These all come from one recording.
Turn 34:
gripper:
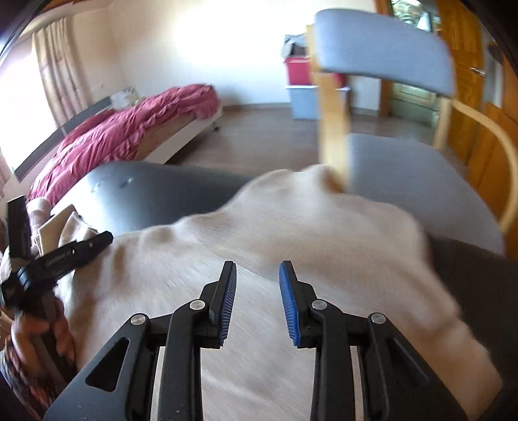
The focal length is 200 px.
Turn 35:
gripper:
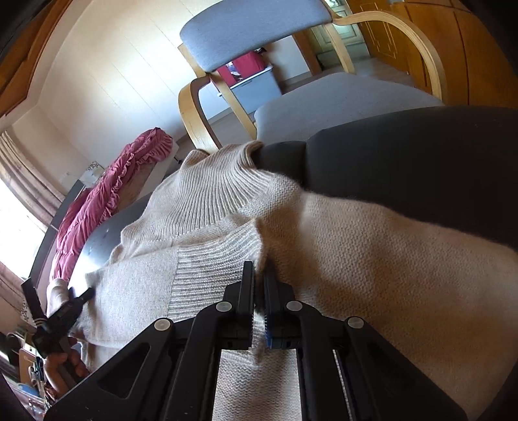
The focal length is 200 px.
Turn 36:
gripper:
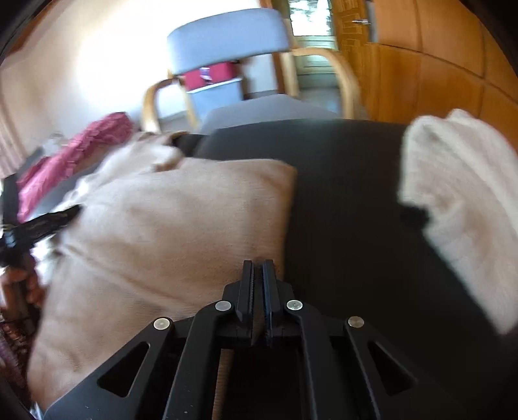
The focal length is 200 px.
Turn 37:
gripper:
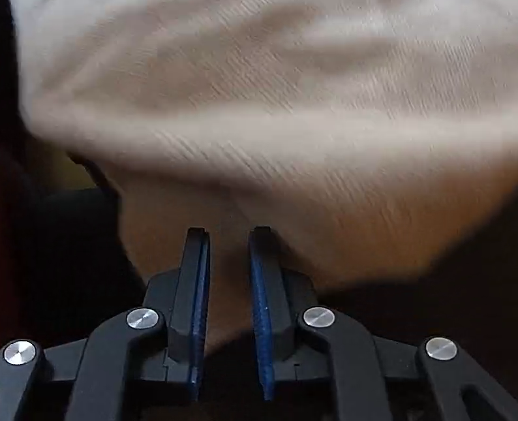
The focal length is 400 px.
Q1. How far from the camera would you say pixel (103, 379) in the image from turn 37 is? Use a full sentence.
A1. The distance from the camera to pixel (103, 379) in the image from turn 37 is 0.066 m.

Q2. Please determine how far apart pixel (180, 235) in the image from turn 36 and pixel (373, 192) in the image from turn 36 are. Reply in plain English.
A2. Straight-line distance, pixel (180, 235) in the image from turn 36 to pixel (373, 192) in the image from turn 36: 0.169 m.

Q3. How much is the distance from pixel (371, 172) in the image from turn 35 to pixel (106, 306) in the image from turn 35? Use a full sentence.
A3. The distance separating pixel (371, 172) in the image from turn 35 and pixel (106, 306) in the image from turn 35 is roughly 0.339 m.

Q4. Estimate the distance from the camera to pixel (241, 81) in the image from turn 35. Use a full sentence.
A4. Pixel (241, 81) in the image from turn 35 is at a depth of 1.488 m.

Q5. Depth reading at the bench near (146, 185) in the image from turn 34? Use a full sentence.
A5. Looking through the camera, the bench near (146, 185) in the image from turn 34 is about 0.313 m away.

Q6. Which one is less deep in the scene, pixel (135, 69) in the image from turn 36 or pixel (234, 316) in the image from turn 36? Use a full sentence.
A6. Between pixel (234, 316) in the image from turn 36 and pixel (135, 69) in the image from turn 36, the nearer to the camera turns out to be pixel (234, 316) in the image from turn 36.

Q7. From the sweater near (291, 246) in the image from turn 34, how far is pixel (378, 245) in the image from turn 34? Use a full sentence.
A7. The sweater near (291, 246) in the image from turn 34 and pixel (378, 245) in the image from turn 34 sit about 0.077 m from each other.

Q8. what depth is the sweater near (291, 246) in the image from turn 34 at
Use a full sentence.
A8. The distance between the lens and the sweater near (291, 246) in the image from turn 34 is 0.165 m.

